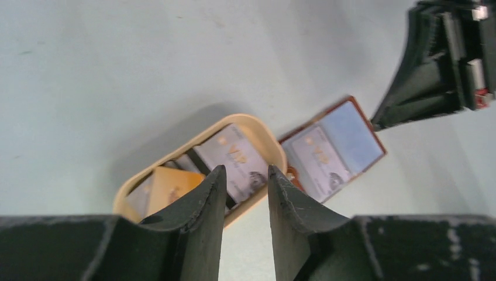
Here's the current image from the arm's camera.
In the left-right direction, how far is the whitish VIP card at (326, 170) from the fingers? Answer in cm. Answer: Right by 10.6 cm.
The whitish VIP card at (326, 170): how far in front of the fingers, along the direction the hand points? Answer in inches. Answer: 4.2 in.
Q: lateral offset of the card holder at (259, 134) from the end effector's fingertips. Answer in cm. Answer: Right by 1.5 cm.
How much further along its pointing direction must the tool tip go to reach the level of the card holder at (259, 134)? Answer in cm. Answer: 12.7 cm.
